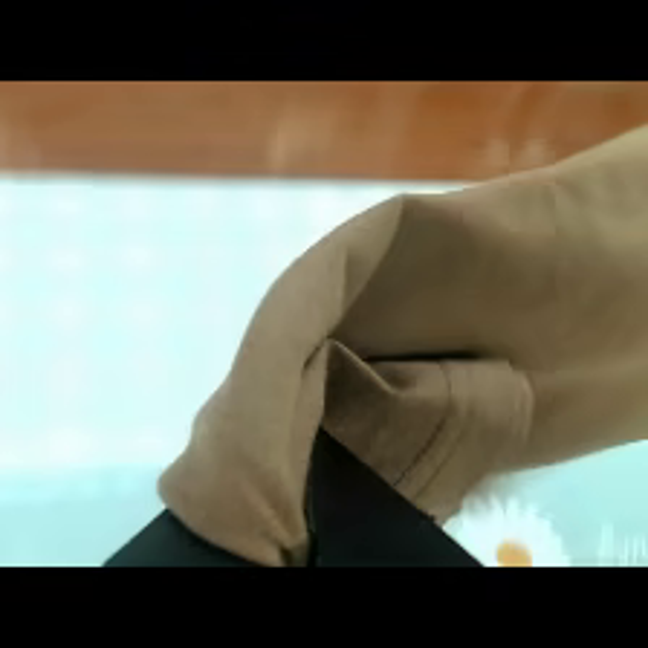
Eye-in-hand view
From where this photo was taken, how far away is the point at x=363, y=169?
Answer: Roughly 0.920 m
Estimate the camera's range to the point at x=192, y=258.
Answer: Roughly 0.784 m
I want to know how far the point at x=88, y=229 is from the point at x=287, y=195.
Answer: Roughly 0.246 m
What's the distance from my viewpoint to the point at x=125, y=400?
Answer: Roughly 0.676 m
